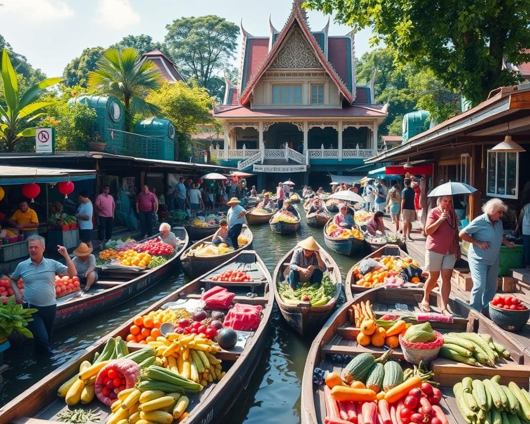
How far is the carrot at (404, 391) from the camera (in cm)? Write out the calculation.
Endpoints: (385, 400), (421, 379)
Actual size ≈ 38.6 cm
Size in the image = sqrt((421 - 385)^2 + (400 - 379)^2) = 42 px
Focal length ≈ 410 px
Distance = focal length * actual size / size in the image = 410 * 38.6 / 42 = 376.8 cm
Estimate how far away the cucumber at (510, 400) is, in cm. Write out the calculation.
Endpoints: (506, 386), (515, 413)
Actual size ≈ 23.9 cm
Size in the image = sqrt((515 - 506)^2 + (413 - 386)^2) = 28 px
Distance = focal length * actual size / size in the image = 410 * 23.9 / 28 = 350.0 cm
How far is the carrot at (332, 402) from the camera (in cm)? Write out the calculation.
Endpoints: (326, 385), (331, 418)
Actual size ≈ 29.7 cm
Size in the image = sqrt((331 - 326)^2 + (418 - 385)^2) = 33 px
Distance = focal length * actual size / size in the image = 410 * 29.7 / 33 = 369.0 cm
